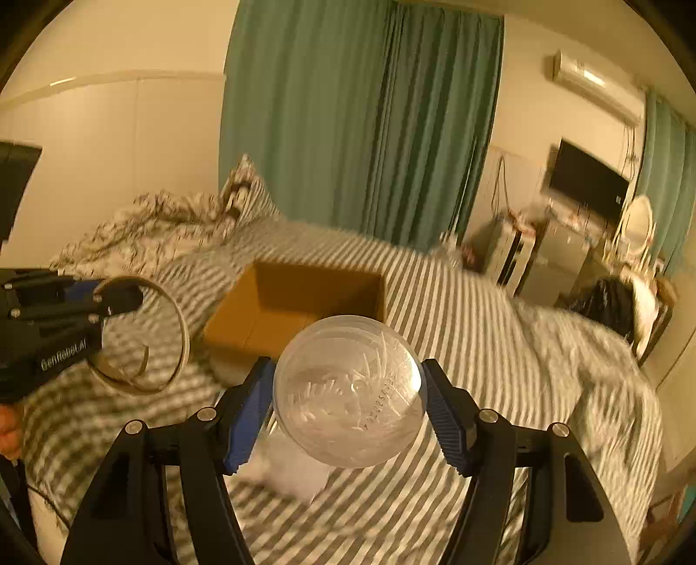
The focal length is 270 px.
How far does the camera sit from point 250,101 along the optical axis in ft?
2.667

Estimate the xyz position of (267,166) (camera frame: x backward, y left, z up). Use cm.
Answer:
(-109.3, 36.6, 56.9)

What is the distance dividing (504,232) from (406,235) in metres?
0.964

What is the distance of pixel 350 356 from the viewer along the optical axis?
0.327 feet

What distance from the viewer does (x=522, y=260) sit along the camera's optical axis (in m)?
1.535

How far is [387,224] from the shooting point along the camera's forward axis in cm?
239.8

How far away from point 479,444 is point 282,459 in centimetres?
22.1

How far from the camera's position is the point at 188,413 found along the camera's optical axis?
266 millimetres

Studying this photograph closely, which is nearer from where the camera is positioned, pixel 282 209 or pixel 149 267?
pixel 149 267

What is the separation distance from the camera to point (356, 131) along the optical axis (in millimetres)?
1719

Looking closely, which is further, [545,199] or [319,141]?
[545,199]

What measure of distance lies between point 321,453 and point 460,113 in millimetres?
2391

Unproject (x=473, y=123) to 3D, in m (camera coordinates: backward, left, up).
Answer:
(-1.689, -1.017, 1.361)

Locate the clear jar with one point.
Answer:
(350, 389)

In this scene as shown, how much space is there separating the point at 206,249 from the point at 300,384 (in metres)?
0.574

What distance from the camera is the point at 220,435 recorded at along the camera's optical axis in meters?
0.064

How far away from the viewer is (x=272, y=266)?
428 millimetres

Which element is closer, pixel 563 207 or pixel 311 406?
pixel 311 406
